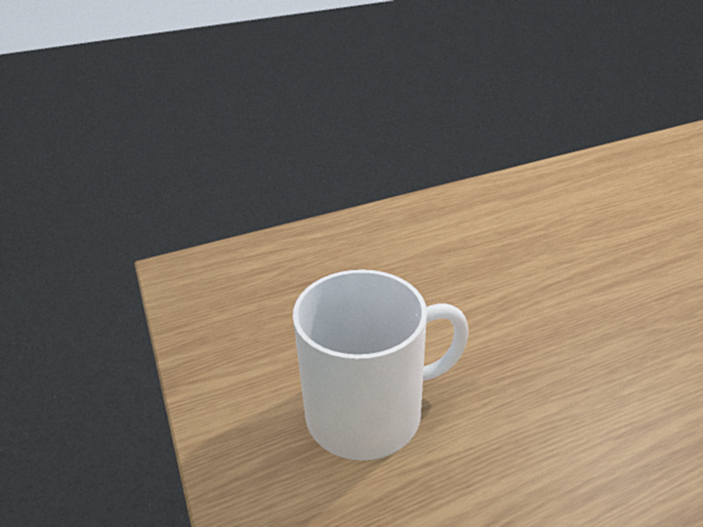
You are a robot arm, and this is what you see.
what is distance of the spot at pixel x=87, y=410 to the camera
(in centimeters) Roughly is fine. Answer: approximately 149 centimeters
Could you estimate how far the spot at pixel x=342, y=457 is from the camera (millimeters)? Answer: approximately 400 millimeters
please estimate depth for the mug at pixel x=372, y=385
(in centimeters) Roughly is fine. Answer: approximately 35 centimeters
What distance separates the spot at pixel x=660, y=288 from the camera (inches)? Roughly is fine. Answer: approximately 21 inches
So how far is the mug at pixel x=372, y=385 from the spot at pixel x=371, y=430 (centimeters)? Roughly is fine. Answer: approximately 4 centimeters
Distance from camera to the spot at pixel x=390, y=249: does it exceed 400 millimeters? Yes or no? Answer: yes
